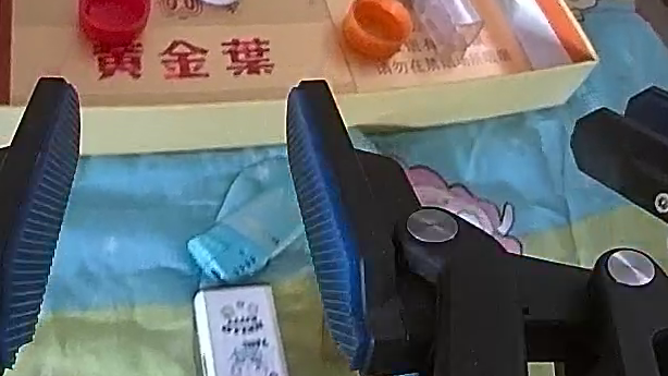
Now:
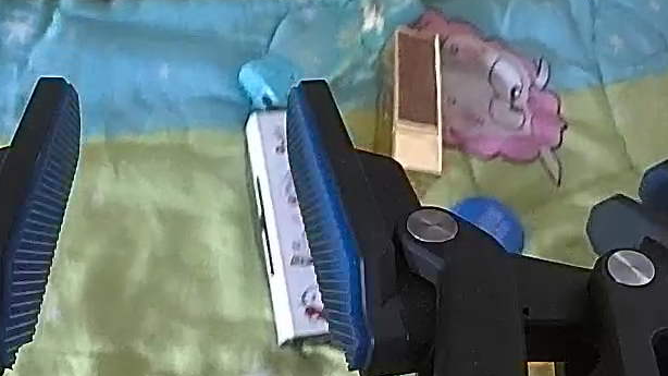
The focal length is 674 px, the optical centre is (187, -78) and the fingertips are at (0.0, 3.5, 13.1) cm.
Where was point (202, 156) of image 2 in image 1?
[150, 331]
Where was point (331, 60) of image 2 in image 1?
[285, 225]
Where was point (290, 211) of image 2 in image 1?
out of view
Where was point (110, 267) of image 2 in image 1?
out of view
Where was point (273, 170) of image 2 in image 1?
[219, 350]
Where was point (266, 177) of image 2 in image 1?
[211, 356]
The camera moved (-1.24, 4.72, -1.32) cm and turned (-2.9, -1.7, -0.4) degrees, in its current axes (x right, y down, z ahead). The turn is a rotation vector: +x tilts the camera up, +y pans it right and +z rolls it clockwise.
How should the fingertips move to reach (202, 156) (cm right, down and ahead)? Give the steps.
Match in image 1: (150, 331)
Lens distortion: too large to triangulate
Depth by eye ≈ 21.1 cm
Right of the camera ≈ 0.5 cm
Down from the camera ≈ 7.6 cm
From the fingertips = (right, down, depth) − fingertips = (0.5, 7.6, 21.1) − (0.0, 3.5, 13.1) = (0.5, 4.1, 8.0) cm
If I closed now, would that point be between the fingertips? no
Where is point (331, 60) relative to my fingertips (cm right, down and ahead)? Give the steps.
Match in image 1: (285, 225)
Lens distortion: too large to triangulate
Depth by eye ≈ 23.7 cm
Right of the camera ≈ 5.2 cm
Down from the camera ≈ 5.0 cm
From the fingertips = (right, down, depth) − fingertips = (5.2, 5.0, 23.7) − (0.0, 3.5, 13.1) = (5.2, 1.5, 10.6) cm
If I closed now, would that point be between the fingertips? no
